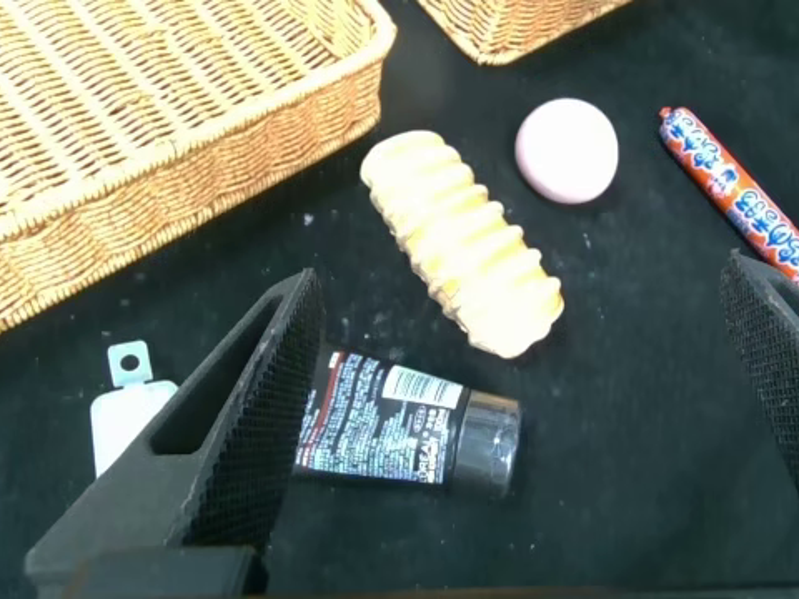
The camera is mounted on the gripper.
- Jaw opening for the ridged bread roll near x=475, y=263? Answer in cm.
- 6.1cm
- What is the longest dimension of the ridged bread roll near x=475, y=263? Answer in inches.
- 5.7in
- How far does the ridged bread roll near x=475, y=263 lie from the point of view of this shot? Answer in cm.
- 28.9cm
